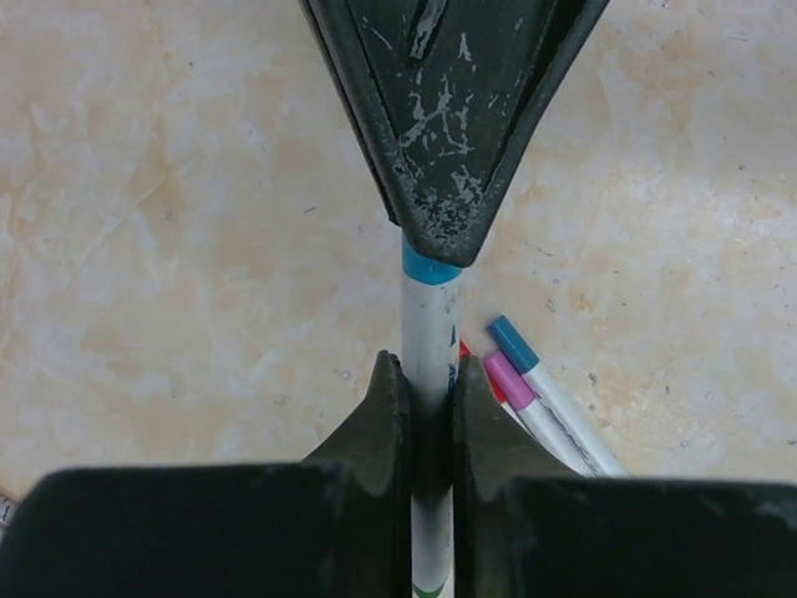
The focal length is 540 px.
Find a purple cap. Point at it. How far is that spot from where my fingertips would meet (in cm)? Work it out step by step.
Where the fingertips would meet: pixel (437, 369), depth: about 14.9 cm
Purple cap: pixel (503, 374), depth: about 27.1 cm
Forward = object depth - fingertip depth = 27.1 - 14.9 = 12.2 cm
Right of the fingertips: about 3.4 cm
Down from the fingertips: about 1.8 cm
Straight-line distance = sqrt(forward^2 + right^2 + down^2) = sqrt(12.2^2 + 3.4^2 + 1.8^2) = 12.8 cm
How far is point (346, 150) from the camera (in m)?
0.292
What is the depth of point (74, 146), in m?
0.311
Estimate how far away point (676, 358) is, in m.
0.271
